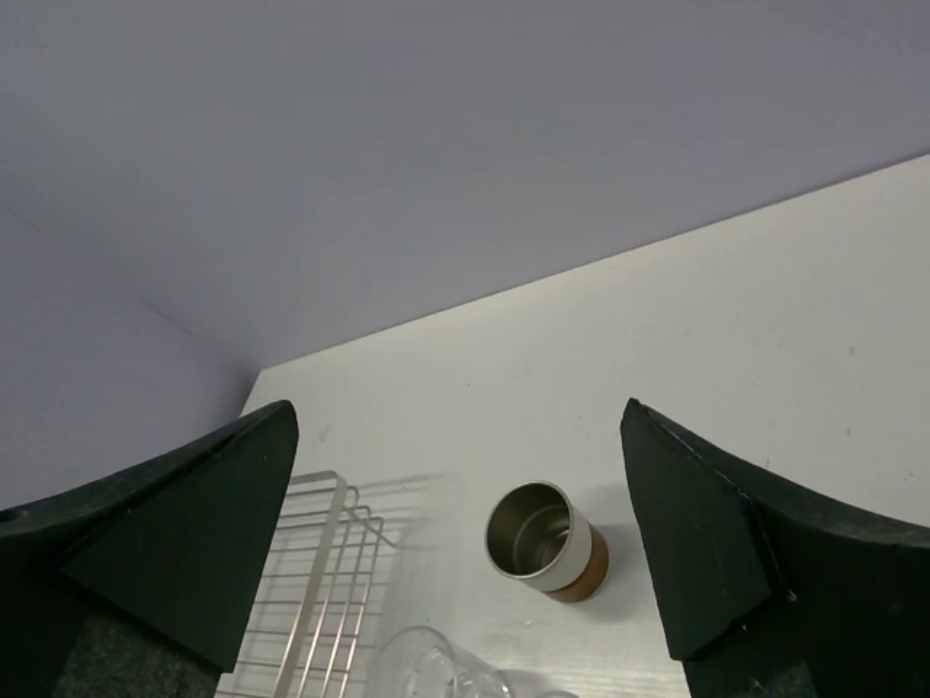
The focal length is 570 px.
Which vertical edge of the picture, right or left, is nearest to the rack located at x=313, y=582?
left
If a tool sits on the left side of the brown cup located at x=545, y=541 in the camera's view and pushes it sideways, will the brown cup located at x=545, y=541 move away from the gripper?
yes
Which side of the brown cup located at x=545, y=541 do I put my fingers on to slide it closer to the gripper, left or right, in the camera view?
right
